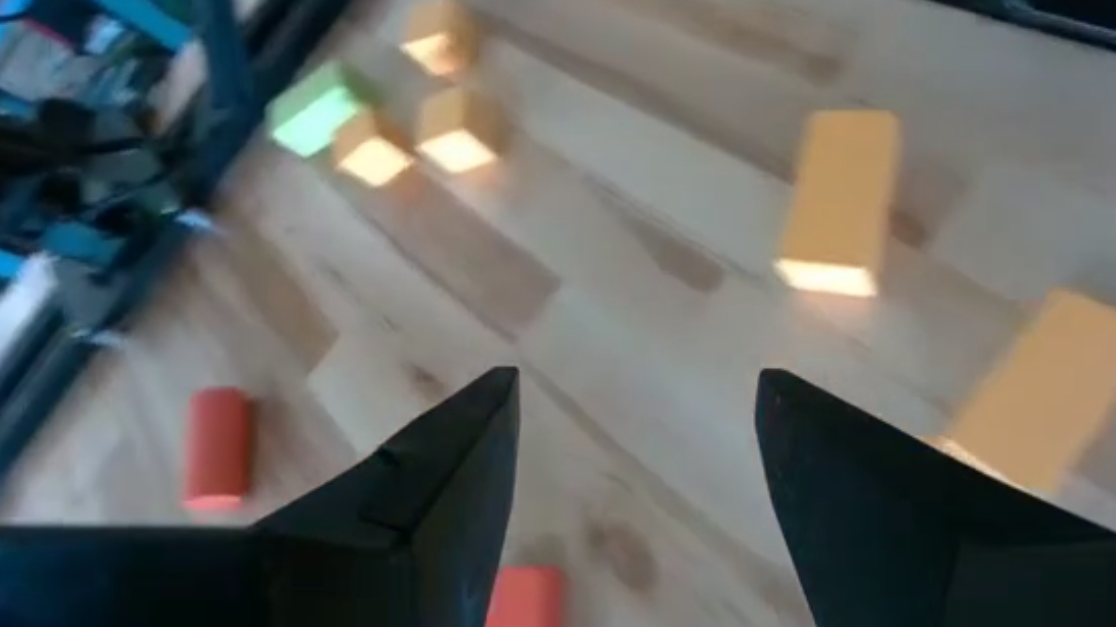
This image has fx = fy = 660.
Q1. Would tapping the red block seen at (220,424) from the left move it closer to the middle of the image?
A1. yes

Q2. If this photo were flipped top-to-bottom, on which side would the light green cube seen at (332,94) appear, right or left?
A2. left

